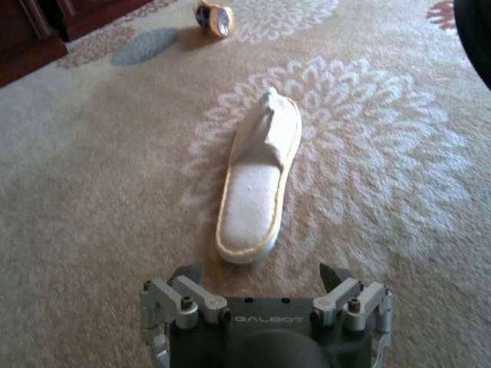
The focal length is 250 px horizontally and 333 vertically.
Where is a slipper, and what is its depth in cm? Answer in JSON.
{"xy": [257, 188], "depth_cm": 33.5}
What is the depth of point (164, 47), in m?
0.806
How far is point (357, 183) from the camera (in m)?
0.334
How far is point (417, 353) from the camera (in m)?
0.212
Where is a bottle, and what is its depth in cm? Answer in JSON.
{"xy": [214, 18], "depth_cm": 72.7}
